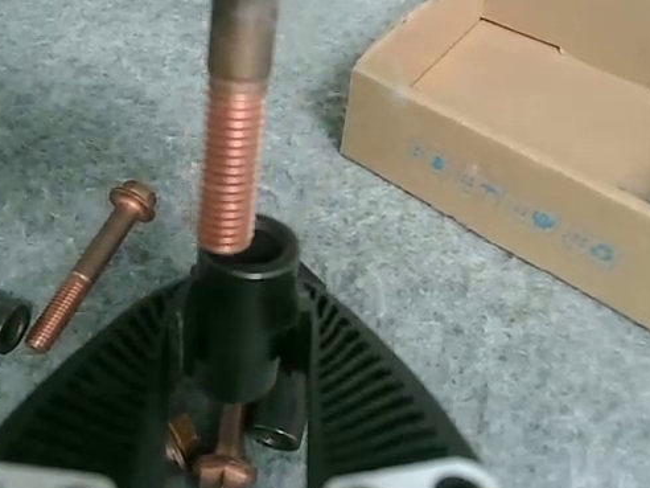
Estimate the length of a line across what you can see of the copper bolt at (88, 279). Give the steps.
Physical size ≈ 7.3 cm
Endpoints: (46, 351), (143, 186)
Size in the image = √((143 − 46)² + (351 − 186)²) = 191 px
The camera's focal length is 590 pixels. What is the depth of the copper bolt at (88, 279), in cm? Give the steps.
Depth = focal length × physical size / size in the image = 590 × 7.3 / 191 = 22.5 cm
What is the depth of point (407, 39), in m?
0.279
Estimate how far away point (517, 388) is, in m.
0.209
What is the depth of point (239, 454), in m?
0.185
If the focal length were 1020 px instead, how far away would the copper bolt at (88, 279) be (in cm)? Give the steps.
Depth = focal length × physical size / size in the image = 1020 × 7.3 / 191 = 39.0 cm
